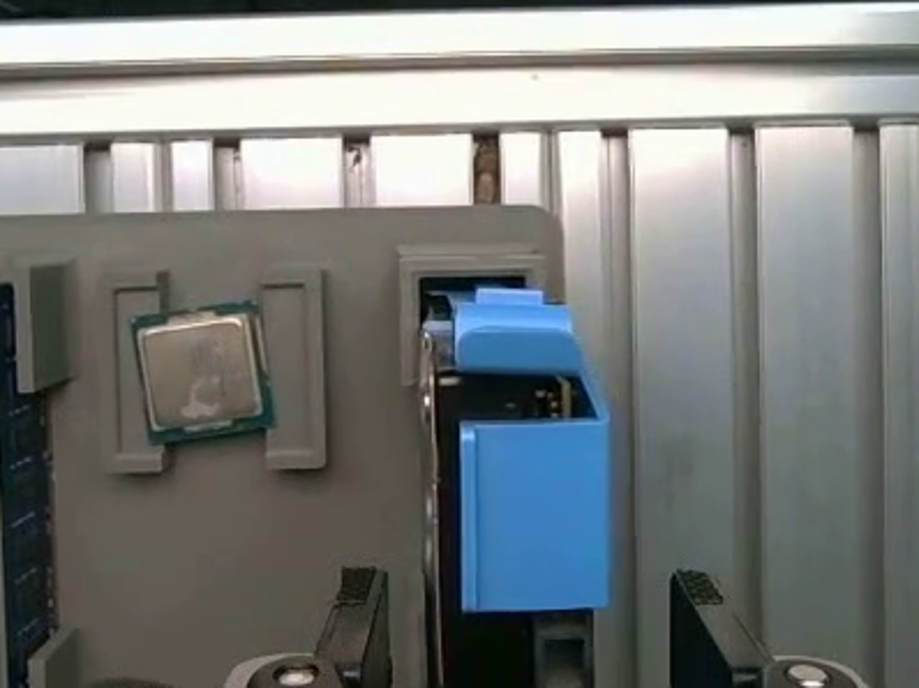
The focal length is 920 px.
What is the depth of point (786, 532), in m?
0.288
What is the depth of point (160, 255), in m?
0.270
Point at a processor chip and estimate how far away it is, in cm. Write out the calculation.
Location: (204, 377)
Edge pixels: (194, 311), (212, 434)
Apparent span = √((212 − 194)² + (434 − 311)²) = 124 px
Real span ≈ 3.6 cm
Distance from the camera = focal length × real span / apparent span = 920 × 3.6 / 124 = 26.7 cm
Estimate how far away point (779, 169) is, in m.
0.286
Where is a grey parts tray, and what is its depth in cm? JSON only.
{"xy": [199, 552], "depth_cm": 27.4}
